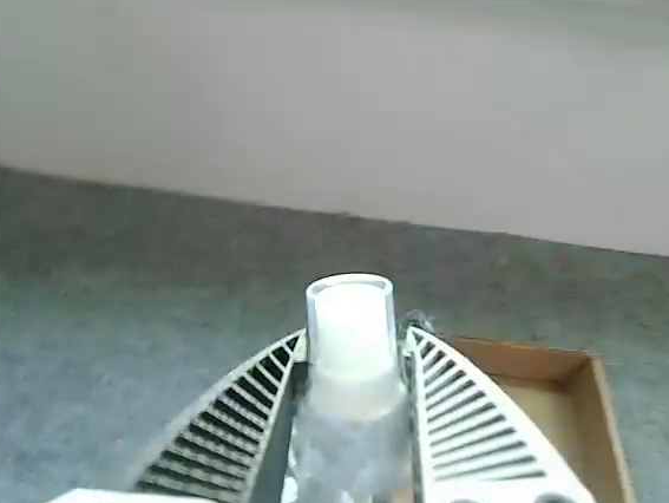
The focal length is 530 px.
1. How far back from the lens is the surface at 247,123, in millimeters?
488 mm.
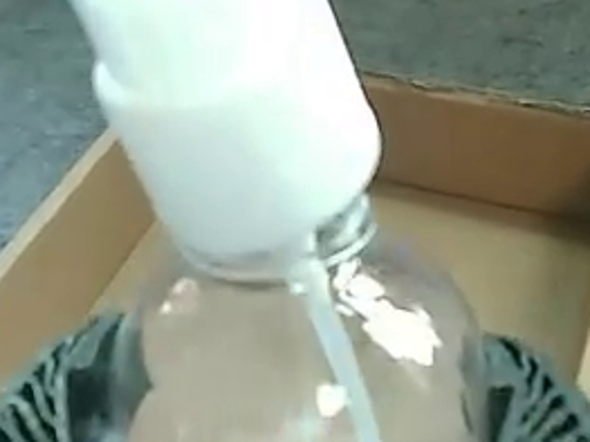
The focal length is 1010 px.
2. How far back from the lens is the surface at 104,189, in millimeters?
296 mm.
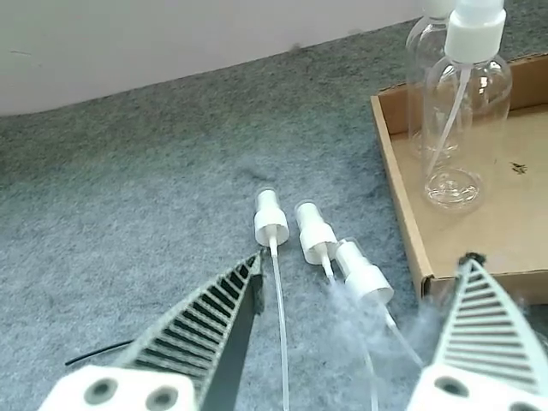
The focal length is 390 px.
3. How far back from the lens is the surface at 533,228, in millimeters?
221 mm.
